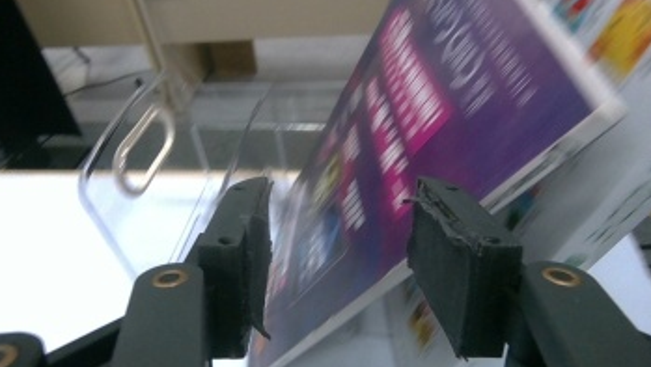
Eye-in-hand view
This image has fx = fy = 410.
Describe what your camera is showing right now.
A purple book with pink and white print is tilted between the two dark jaws of my gripper. To the left is a clear holder with an oval slot-shaped handle, above a bright white surface. More printed items are partly visible on the right, and the picture is somewhat blurry.
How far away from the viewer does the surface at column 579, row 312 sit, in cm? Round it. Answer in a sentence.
From the lens, the surface at column 579, row 312 is about 6 centimeters away.
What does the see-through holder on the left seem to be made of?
Clear plastic or acrylic
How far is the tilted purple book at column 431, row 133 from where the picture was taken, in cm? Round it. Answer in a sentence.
The camera sees the tilted purple book at column 431, row 133 at a depth of 16 centimeters.
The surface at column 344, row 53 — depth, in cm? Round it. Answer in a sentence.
The distance between the lens and the surface at column 344, row 53 is 207 centimeters.
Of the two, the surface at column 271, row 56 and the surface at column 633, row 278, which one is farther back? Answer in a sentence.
Seen from the camera, of the surface at column 271, row 56 and the surface at column 633, row 278 the further one is the surface at column 271, row 56.
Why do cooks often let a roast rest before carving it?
Resting helps the meat hold on to its juices when it is cut.
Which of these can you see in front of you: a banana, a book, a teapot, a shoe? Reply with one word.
Book
